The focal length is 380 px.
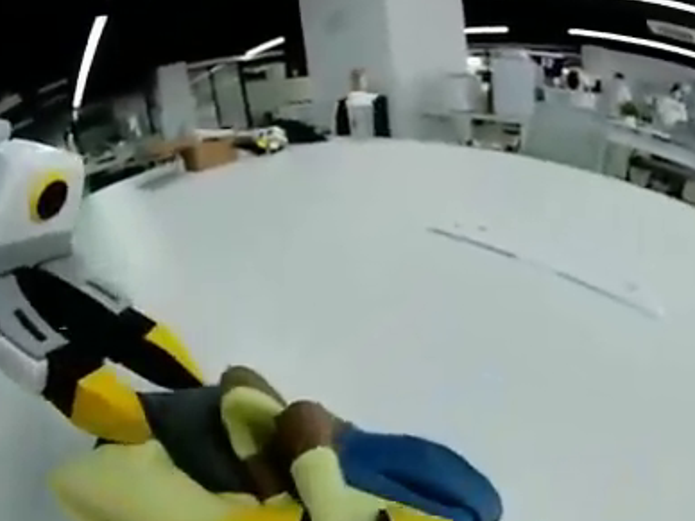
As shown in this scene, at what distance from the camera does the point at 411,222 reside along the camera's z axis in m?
0.51

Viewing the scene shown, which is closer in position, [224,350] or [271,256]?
[224,350]

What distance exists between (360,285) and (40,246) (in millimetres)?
273

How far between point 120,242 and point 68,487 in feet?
2.04

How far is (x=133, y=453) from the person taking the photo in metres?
0.12

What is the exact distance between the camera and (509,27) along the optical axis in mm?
5195

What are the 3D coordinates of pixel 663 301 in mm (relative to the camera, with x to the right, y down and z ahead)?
(324, 23, 290)

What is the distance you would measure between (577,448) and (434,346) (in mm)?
128

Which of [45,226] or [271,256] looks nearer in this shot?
[45,226]

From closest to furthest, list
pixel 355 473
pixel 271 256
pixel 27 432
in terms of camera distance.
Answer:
pixel 355 473 → pixel 27 432 → pixel 271 256

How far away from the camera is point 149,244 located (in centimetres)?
57.0

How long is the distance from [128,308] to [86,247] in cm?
60.1

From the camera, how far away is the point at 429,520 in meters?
0.08

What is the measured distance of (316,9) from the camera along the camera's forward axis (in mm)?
2771

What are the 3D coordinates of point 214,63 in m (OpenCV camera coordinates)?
(-1.984, -3.149, 5.091)

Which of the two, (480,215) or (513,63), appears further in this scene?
(513,63)

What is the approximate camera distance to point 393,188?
667 mm

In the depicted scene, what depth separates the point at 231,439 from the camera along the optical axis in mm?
123

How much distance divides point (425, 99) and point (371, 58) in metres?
0.51

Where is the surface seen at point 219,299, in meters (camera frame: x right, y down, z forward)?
(-0.129, 0.037, 0.366)

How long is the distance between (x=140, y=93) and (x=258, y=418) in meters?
6.10

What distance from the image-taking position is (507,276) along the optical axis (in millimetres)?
353

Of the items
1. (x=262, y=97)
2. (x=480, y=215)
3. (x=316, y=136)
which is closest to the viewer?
(x=480, y=215)
